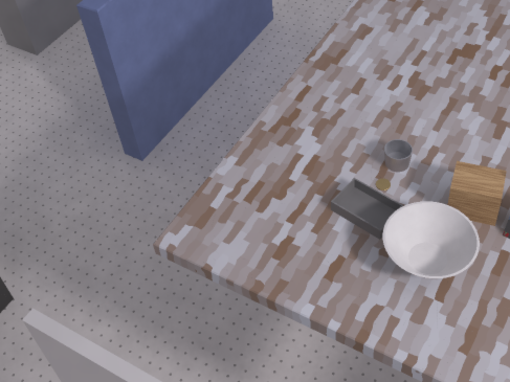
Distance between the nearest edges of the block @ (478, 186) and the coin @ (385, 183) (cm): 9.7
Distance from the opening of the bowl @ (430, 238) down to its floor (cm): 5.0
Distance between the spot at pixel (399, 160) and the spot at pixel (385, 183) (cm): 4.4
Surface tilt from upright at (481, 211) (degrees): 0
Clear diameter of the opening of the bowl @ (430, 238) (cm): 13.1
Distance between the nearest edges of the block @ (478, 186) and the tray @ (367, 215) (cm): 6.7
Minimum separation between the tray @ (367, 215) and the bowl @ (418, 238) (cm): 2.5
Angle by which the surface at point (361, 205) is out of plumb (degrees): 90
